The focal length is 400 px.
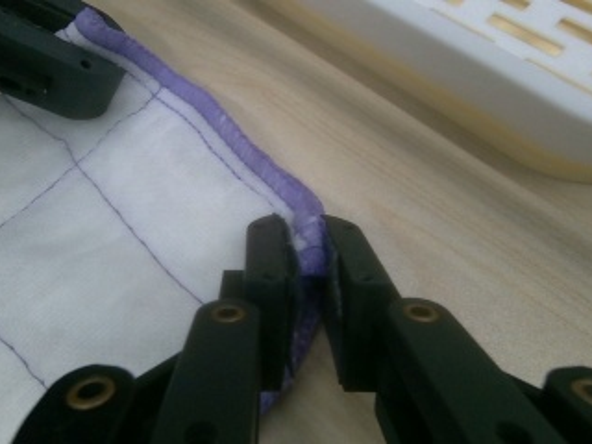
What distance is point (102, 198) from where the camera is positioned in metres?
0.106

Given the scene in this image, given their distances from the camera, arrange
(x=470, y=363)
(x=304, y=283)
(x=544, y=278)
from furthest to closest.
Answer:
(x=544, y=278) → (x=304, y=283) → (x=470, y=363)

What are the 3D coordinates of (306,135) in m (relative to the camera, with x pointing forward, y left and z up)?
(0.128, -0.003, 0.027)

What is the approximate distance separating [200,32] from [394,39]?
0.071 meters

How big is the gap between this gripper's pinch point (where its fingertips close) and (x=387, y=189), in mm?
33

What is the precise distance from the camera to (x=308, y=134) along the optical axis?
12.8 centimetres

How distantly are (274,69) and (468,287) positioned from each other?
0.091 meters

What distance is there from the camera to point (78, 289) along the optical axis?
95mm

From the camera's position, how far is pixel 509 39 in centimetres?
12.0

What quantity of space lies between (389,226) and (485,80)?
4.5 cm

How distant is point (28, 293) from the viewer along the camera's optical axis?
9.5 cm

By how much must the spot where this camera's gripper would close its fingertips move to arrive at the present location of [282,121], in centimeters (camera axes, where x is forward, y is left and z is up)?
(1.8, 0.4, 3.9)

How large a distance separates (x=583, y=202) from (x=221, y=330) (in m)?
0.108

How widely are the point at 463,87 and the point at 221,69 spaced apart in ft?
0.255

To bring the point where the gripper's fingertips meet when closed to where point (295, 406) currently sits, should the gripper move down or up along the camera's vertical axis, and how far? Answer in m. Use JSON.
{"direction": "down", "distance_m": 0.041}

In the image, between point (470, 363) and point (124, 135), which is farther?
point (124, 135)

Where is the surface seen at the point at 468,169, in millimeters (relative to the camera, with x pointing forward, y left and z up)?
(122, -50, 15)

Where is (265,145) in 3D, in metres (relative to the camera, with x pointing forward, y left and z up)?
(0.128, 0.010, 0.024)

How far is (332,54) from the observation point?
0.449 ft

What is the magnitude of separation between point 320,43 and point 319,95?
0.021m

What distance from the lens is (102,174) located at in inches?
4.33

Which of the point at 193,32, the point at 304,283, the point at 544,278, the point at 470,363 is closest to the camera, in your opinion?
the point at 470,363

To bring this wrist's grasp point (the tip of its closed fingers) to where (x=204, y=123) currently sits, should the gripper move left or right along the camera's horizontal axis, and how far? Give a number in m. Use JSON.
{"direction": "left", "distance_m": 0.025}

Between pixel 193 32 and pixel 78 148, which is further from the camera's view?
pixel 193 32

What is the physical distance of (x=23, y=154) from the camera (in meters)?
0.118

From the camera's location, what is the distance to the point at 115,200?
105 millimetres

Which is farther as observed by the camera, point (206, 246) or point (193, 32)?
point (193, 32)
